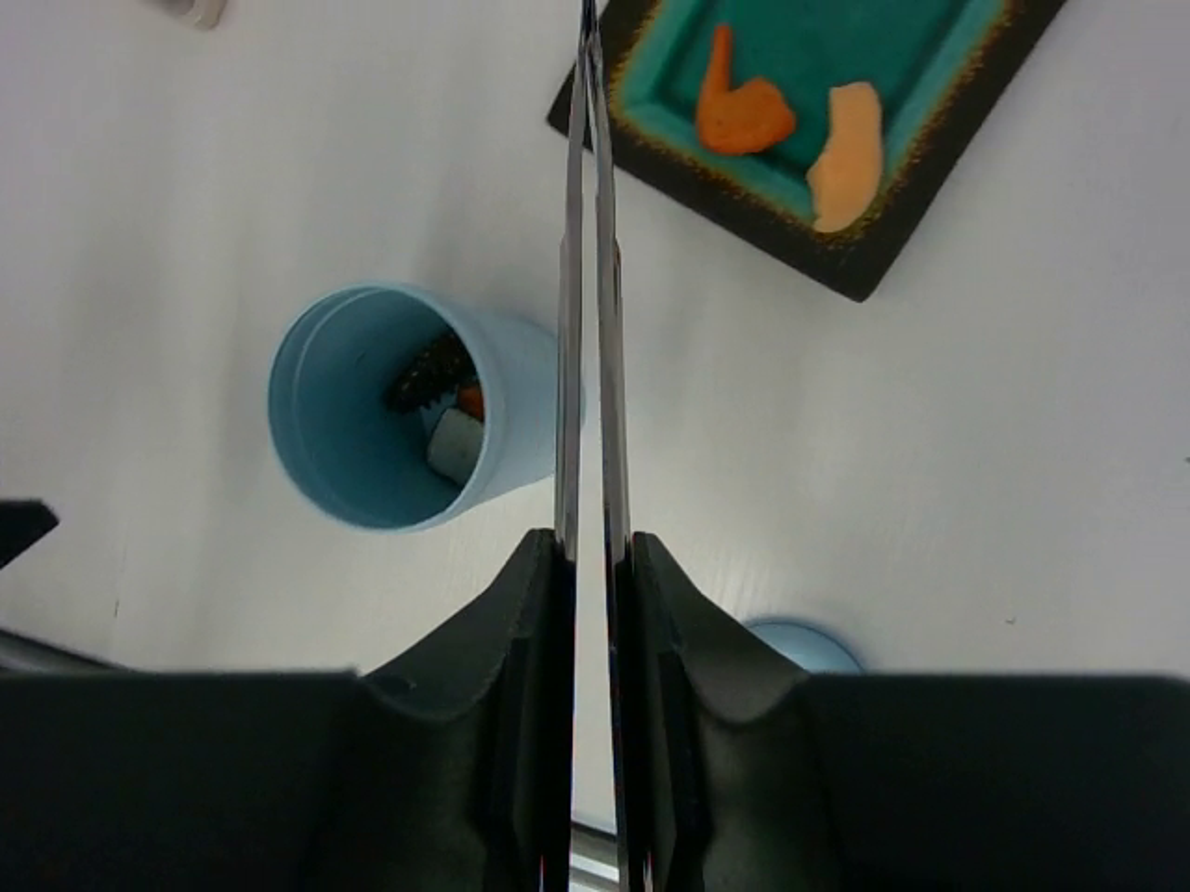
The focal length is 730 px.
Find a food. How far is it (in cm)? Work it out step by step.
Position in the image: (746, 119)
Edges: (696, 126), (755, 79)
Span in pixels = √((755 − 696)² + (126 − 79)²) = 75 px
Real span ≈ 4.0 cm
Depth = focal length × real span ÷ span in pixels = 730 × 4.0 ÷ 75 = 38.9 cm
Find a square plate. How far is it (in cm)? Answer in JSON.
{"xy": [939, 60], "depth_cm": 37.0}
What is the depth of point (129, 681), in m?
0.035
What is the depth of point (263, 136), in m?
0.468
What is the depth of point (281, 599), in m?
0.494
